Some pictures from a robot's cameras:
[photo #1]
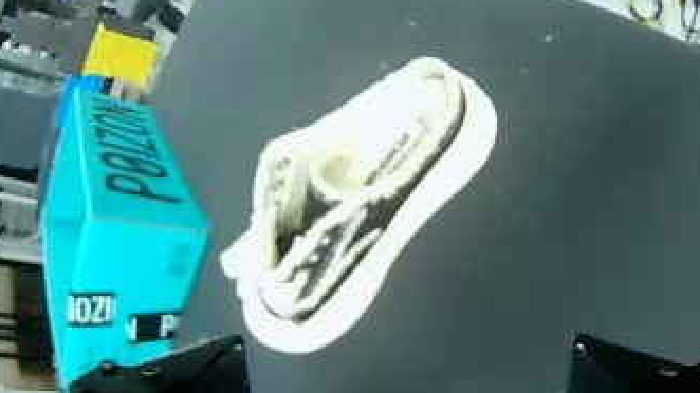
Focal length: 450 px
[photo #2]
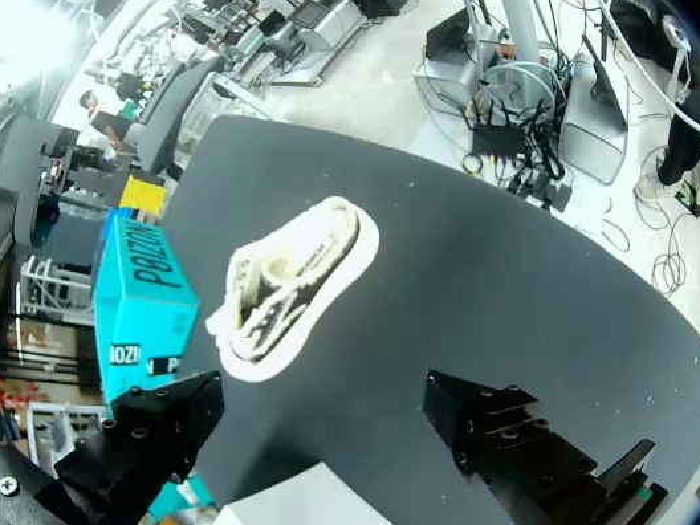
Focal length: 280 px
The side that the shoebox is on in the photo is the left.
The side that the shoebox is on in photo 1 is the left.
